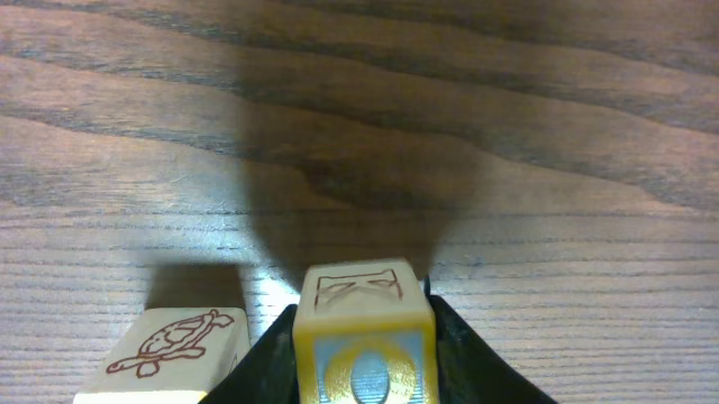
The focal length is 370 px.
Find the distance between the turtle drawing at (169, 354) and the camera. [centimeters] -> 8.8cm.
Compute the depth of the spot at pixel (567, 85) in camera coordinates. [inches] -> 3.5in.
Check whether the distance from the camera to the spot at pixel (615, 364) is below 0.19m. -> Yep.
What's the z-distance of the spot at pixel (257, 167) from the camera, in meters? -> 0.093m.
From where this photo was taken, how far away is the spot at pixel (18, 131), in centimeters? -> 8.8cm.
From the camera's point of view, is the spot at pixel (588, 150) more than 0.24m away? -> Nope.
